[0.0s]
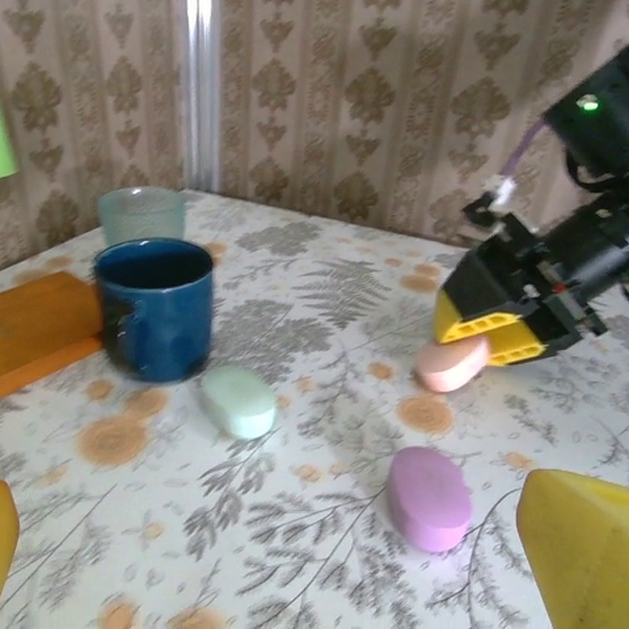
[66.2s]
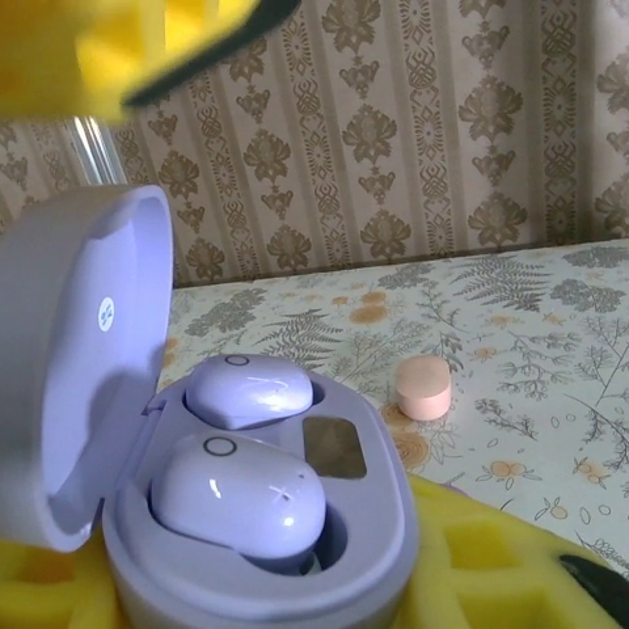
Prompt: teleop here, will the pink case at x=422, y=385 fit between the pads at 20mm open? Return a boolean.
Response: false

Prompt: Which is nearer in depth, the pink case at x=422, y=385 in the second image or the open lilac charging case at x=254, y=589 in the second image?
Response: It looks like the open lilac charging case is nearer.

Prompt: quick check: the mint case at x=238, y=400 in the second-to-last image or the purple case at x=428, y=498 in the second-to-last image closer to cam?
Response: The purple case is nearer the lens.

